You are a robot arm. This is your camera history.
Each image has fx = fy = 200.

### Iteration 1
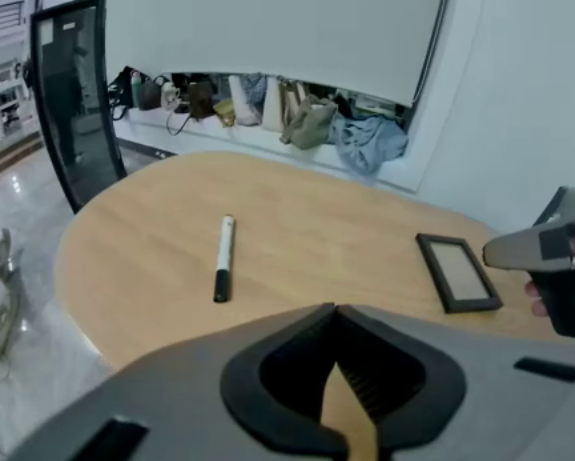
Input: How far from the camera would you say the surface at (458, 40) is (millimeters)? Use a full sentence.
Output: The camera is separated from the surface at (458, 40) by 348 mm.

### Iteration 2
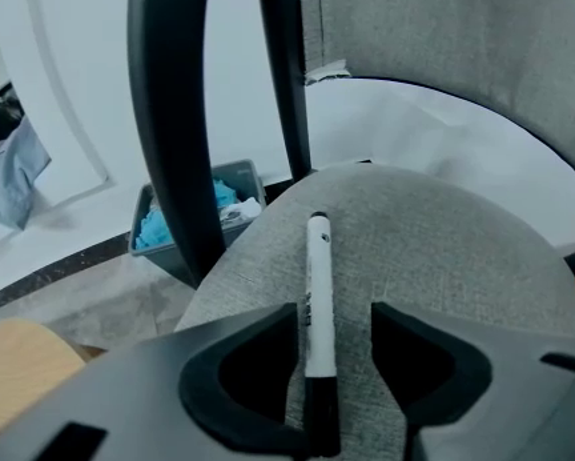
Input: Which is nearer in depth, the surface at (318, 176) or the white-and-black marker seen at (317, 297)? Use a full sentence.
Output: In the depth comparison of the surface at (318, 176) and the white-and-black marker seen at (317, 297), the closer one is the white-and-black marker seen at (317, 297).
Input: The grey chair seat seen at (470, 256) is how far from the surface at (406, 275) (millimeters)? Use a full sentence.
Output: The surface at (406, 275) and the grey chair seat seen at (470, 256) sit about 75 mm from each other.
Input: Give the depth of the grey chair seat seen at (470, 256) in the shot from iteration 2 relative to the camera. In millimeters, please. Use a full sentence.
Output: From the look of it, the grey chair seat seen at (470, 256) in the shot from iteration 2 is 133 mm from the camera.

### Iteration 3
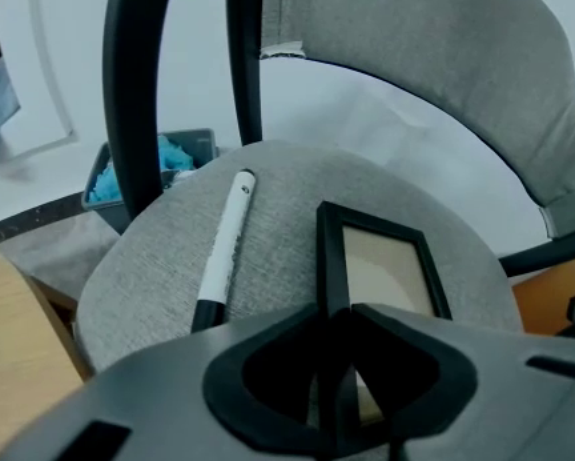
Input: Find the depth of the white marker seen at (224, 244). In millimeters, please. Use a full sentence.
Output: In camera coordinates, the white marker seen at (224, 244) has a depth of 129 mm.
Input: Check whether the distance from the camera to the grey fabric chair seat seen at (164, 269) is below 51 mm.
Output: No.
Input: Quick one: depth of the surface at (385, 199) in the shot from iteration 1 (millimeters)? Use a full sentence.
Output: The camera is separated from the surface at (385, 199) in the shot from iteration 1 by 412 mm.

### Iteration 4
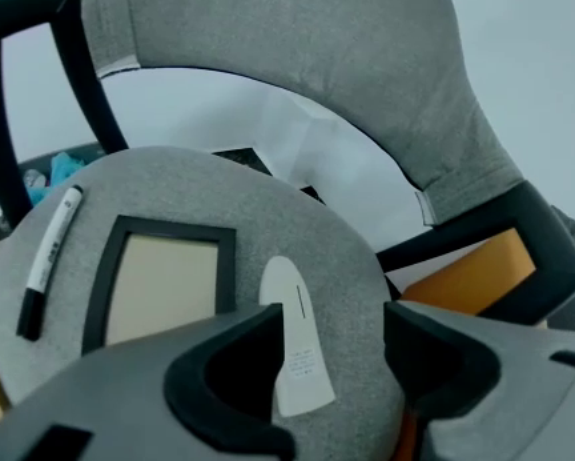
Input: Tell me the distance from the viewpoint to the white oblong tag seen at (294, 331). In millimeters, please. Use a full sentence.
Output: Looking through the camera, the white oblong tag seen at (294, 331) is about 153 mm away.
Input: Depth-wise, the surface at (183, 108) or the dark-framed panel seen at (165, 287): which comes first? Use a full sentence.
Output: Between the surface at (183, 108) and the dark-framed panel seen at (165, 287), the one closer to the camera is the dark-framed panel seen at (165, 287).
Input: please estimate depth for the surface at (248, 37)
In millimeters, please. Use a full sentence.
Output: From the lens, the surface at (248, 37) is about 200 mm away.
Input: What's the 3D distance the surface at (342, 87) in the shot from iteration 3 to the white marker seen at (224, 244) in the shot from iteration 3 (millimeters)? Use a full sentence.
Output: A string stretched from the surface at (342, 87) in the shot from iteration 3 to the white marker seen at (224, 244) in the shot from iteration 3 would measure 662 mm.
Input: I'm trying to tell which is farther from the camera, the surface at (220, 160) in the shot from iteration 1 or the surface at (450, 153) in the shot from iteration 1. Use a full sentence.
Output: Of the surface at (220, 160) in the shot from iteration 1 and the surface at (450, 153) in the shot from iteration 1, the camera is farther from the surface at (450, 153) in the shot from iteration 1.
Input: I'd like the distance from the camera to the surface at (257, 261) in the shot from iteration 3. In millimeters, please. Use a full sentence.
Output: The distance between the lens and the surface at (257, 261) in the shot from iteration 3 is 140 mm.
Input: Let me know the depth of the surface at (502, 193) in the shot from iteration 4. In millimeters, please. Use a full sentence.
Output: From where the picture was taken, the surface at (502, 193) in the shot from iteration 4 is about 121 mm away.
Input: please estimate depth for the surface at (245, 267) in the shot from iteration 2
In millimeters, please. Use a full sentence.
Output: The z-distance from the camera to the surface at (245, 267) in the shot from iteration 2 is 147 mm.
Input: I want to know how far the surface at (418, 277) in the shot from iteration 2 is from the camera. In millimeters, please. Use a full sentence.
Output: The distance from the camera to the surface at (418, 277) in the shot from iteration 2 is 127 mm.
